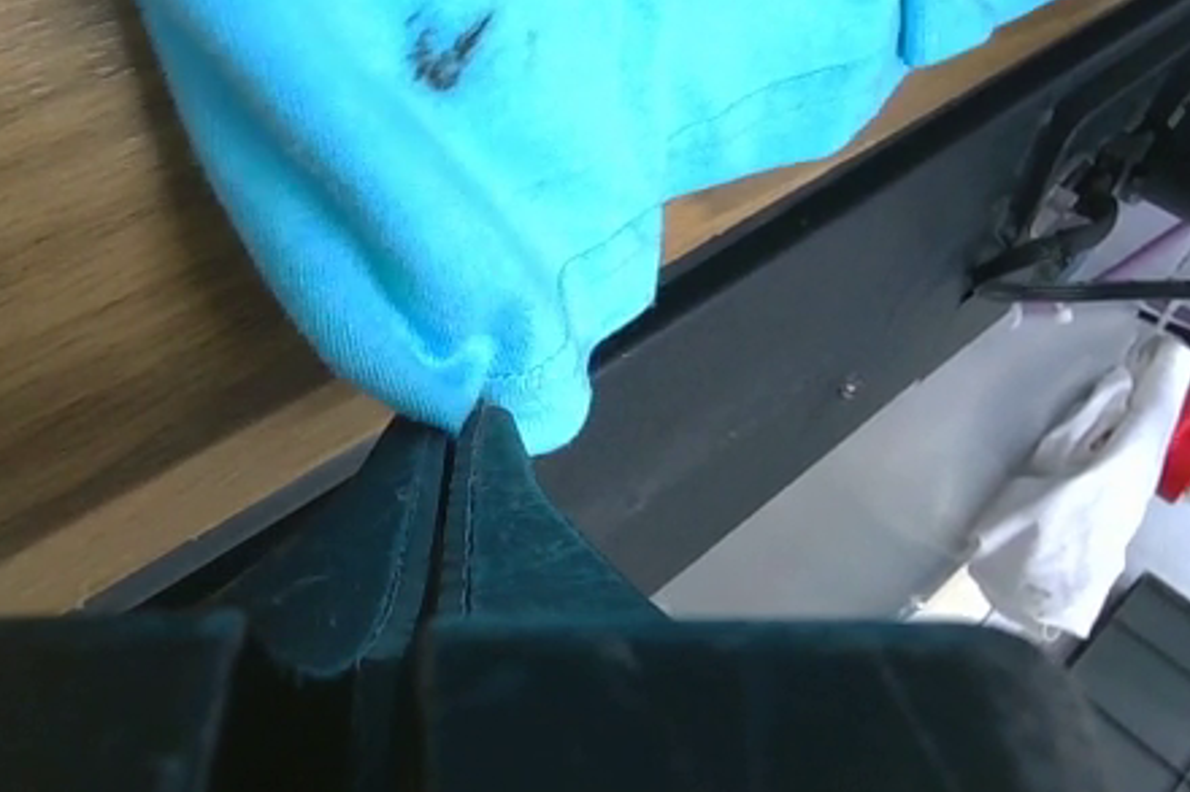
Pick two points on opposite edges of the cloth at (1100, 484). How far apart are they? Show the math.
Actual size ≈ 7.9 cm
Endpoints: (1037, 452), (1145, 508)
Size in pixels = √((1145 − 1037)² + (508 − 452)²) = 122 px
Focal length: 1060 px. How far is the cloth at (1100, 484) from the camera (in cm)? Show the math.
Depth = focal length × actual size / size in pixels = 1060 × 7.9 / 122 = 68.6 cm
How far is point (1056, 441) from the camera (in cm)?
71.1
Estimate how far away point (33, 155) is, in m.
0.100
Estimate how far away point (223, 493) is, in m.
0.150
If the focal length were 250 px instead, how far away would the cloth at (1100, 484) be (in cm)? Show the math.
Depth = focal length × actual size / size in pixels = 250 × 7.9 / 122 = 16.2 cm
